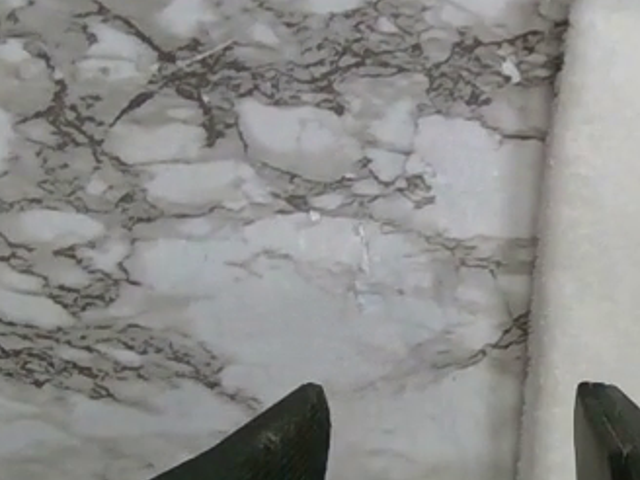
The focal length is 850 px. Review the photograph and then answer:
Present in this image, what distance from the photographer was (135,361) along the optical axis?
0.254 m

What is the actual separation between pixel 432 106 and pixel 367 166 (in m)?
0.032

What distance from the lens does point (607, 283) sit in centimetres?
28.6

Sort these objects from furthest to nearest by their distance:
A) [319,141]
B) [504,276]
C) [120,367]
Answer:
[504,276], [319,141], [120,367]

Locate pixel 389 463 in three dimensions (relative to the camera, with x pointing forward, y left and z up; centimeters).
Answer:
(27.7, -2.3, -7.4)

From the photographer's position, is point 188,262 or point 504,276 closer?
point 188,262

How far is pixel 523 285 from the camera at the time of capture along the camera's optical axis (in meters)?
0.298

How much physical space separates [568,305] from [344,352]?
0.078m

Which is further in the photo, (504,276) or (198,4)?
(504,276)

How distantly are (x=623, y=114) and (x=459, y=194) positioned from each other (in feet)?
0.219

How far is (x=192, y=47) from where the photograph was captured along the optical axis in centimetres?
26.4

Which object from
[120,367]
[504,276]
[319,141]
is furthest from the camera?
[504,276]

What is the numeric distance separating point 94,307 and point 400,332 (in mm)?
94

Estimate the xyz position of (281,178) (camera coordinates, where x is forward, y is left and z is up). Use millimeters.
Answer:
(271, 10, 19)

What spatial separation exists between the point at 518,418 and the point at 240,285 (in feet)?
0.361

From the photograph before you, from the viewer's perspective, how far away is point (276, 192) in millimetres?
270

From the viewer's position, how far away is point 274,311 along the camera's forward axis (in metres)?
0.267

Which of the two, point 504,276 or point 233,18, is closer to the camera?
point 233,18

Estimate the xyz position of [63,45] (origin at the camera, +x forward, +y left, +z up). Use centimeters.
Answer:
(25.3, 6.8, 5.2)

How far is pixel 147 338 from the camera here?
0.255 m

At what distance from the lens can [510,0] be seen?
302 millimetres

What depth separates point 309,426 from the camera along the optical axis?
13.1cm

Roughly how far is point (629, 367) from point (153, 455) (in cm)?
16.1
